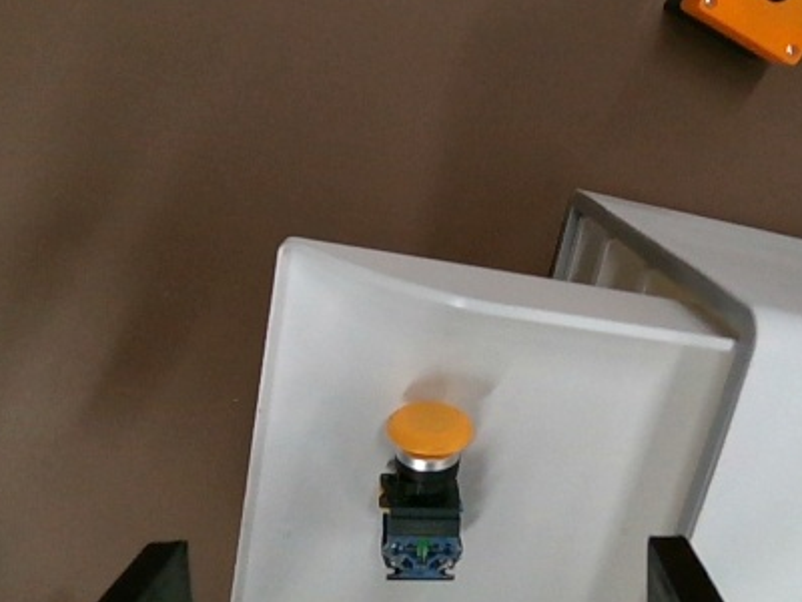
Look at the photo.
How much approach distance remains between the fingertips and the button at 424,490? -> That'd be 18.2 centimeters.
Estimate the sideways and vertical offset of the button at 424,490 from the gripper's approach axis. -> Move 0.9 centimeters left and 6.2 centimeters down.
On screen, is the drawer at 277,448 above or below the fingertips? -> The drawer at 277,448 appears above the fingertips in the image.
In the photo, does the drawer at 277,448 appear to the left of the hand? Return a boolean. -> true
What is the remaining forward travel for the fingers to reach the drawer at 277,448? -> Roughly 18.8 centimeters.
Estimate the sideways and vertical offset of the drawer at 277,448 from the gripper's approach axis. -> Shift 7.6 centimeters left and 4.4 centimeters down.
